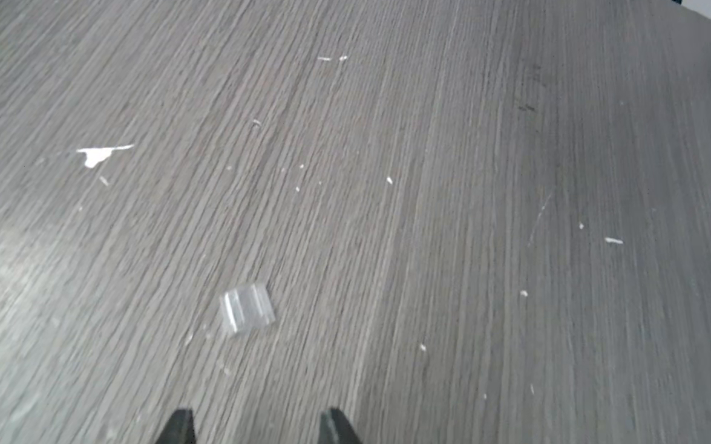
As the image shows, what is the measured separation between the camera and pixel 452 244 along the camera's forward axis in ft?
0.633

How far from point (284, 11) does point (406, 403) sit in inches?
7.28

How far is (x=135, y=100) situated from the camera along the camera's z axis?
157 millimetres

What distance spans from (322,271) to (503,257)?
86 millimetres

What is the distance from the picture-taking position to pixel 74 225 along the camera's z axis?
0.129 metres

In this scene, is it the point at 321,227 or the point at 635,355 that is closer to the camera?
the point at 321,227

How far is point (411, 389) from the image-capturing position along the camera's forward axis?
15.9cm

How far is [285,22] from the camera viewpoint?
0.686ft

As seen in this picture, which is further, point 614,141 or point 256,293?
point 614,141

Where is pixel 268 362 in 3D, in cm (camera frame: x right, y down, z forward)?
(-3.1, 4.5, 14.1)

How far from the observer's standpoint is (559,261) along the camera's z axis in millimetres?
214

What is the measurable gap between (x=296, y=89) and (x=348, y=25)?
6.0cm

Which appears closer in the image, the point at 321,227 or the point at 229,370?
the point at 229,370

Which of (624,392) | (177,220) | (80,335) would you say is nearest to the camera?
(80,335)

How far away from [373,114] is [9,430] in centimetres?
18.4

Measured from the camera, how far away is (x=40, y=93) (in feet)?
0.461

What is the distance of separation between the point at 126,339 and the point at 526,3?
1.050 ft

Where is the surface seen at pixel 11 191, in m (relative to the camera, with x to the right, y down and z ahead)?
(-0.124, -0.010, 0.124)

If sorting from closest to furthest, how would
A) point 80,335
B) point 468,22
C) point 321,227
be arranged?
point 80,335, point 321,227, point 468,22

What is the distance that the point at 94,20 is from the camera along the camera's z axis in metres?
0.163

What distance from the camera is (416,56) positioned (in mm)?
237

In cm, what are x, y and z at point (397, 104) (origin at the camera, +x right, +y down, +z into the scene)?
(1.9, -5.7, 21.5)

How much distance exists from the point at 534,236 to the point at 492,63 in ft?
0.346
